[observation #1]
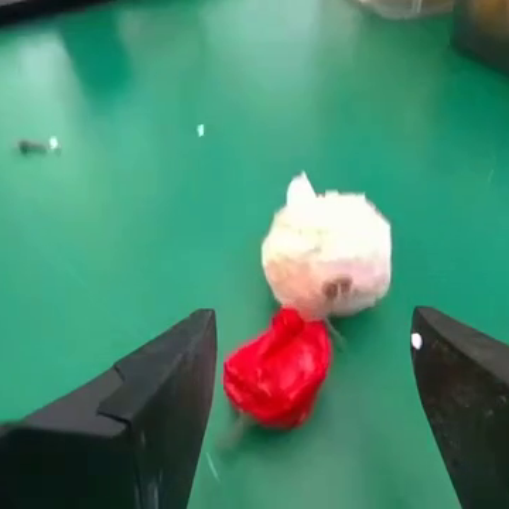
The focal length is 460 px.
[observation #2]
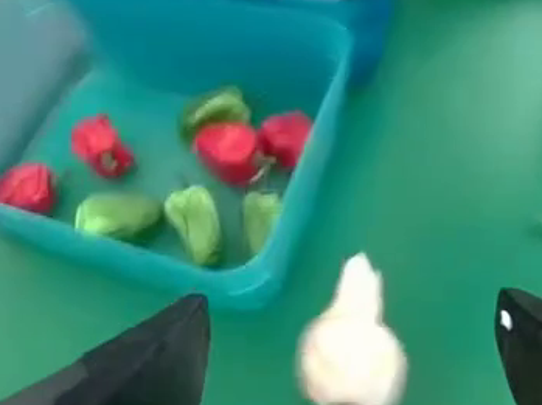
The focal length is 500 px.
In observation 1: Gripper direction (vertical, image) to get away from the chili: up.
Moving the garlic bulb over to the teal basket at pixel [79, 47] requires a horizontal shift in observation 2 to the left.
